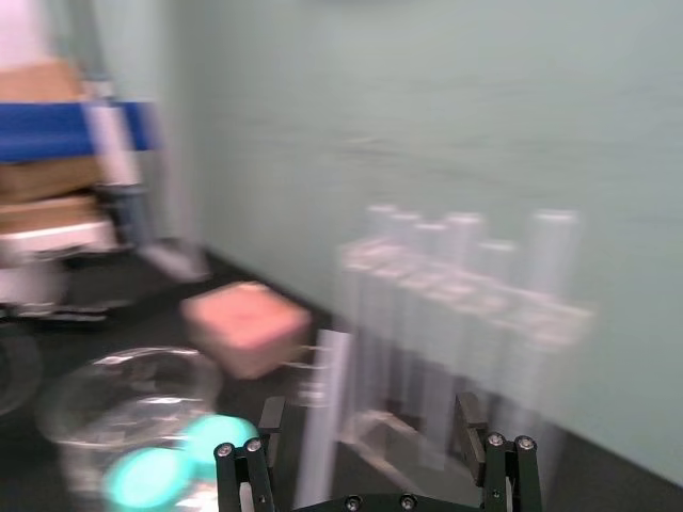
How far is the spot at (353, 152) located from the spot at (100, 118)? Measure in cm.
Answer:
about 45.1 centimetres
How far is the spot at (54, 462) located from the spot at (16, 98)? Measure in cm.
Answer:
about 156.1 centimetres
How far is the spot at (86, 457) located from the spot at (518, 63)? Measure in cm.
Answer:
about 65.0 centimetres
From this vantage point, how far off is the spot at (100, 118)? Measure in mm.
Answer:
about 547 millimetres
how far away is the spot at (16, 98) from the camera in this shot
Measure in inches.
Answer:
about 55.8 inches
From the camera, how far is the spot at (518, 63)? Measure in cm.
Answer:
about 58.4 centimetres
